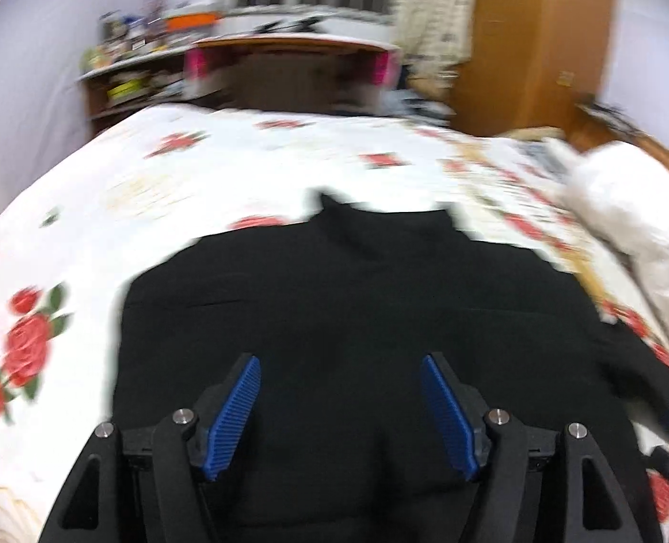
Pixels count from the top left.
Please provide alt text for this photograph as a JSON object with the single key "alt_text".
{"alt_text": "A black garment laid out on a bed with a white floral sheet, seen between two gripper fingers with blue pads."}
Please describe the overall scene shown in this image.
A black garment with long sleeves is spread out on a bed covered by a white sheet with red flowers and green leaves. Two black gripper fingers with ridged blue pads extend into view from the bottom of the image. In the blurred background are a cluttered desk and shelf, a brown wooden cabinet and pale walls.
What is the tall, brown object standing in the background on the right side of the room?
A wooden cabinet or wardrobe
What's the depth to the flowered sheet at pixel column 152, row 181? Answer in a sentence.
The flowered sheet at pixel column 152, row 181 lies at roughly 0.469 m from the camera.
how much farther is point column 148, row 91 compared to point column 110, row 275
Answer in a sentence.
The offset in depth of point column 148, row 91 relative to point column 110, row 275 is 0.821 m.
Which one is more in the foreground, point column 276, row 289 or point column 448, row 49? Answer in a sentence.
Checking point column 276, row 289 against point column 448, row 49, the one with less depth is point column 276, row 289.
